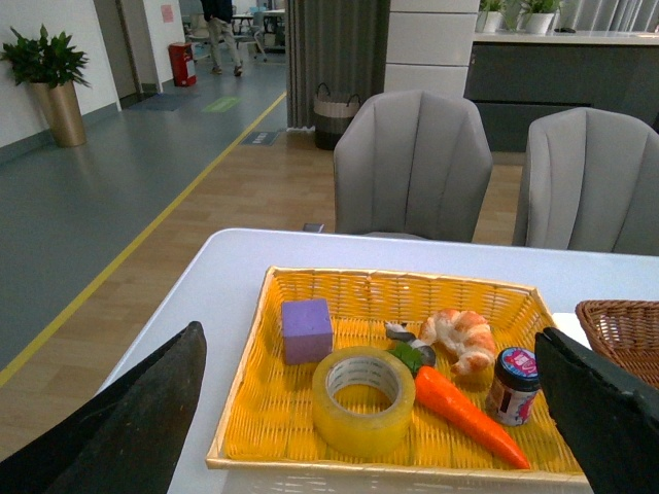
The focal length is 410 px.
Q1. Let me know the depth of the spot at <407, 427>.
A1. 41.9 cm.

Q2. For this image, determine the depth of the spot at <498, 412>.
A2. 45.0 cm.

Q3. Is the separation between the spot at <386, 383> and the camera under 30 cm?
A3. No.

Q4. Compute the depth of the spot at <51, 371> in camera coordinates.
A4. 149.9 cm.

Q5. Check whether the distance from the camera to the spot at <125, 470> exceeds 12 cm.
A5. No.

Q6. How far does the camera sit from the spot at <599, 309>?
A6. 54.4 cm.

